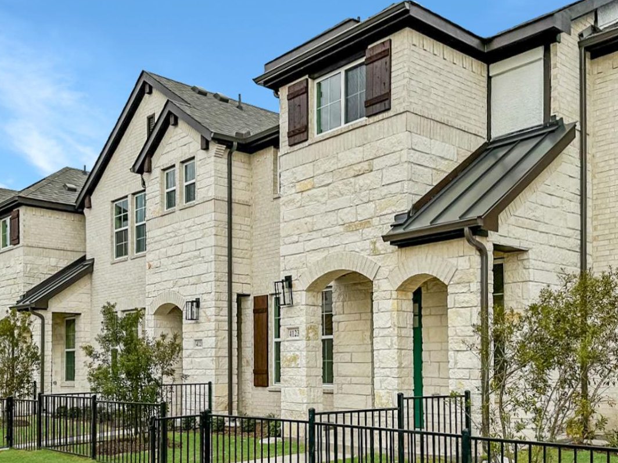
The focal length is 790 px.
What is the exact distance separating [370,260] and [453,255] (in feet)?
5.75

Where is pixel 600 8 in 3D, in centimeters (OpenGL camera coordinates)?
(517, 397, -1432)

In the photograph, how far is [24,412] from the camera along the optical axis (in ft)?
62.9

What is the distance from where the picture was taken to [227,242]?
1792 cm

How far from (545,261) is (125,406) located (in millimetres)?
7448

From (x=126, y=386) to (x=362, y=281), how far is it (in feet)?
16.0

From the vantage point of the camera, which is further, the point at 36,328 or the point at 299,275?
the point at 36,328

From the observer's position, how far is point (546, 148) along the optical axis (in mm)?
12769

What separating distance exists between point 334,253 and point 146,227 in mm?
8285

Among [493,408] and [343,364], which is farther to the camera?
[343,364]

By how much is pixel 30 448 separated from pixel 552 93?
37.4ft

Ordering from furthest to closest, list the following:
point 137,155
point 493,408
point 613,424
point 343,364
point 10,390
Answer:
point 137,155, point 10,390, point 343,364, point 613,424, point 493,408

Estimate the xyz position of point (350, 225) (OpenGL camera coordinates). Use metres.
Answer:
(0.72, 0.11, -13.71)

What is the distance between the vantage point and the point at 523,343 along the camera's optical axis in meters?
8.13

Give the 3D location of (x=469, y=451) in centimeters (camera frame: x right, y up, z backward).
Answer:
(137, -188, -678)

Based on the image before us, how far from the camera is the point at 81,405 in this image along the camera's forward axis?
19.2 meters

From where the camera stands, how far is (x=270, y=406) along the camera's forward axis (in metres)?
17.3

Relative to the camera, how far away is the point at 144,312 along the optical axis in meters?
20.0

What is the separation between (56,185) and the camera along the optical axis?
2614 cm

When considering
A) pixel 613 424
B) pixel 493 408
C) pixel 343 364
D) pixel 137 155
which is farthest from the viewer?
pixel 137 155

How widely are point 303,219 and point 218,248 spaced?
12.1 ft

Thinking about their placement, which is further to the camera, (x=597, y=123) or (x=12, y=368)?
(x=12, y=368)

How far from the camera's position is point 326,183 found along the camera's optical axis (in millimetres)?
14345
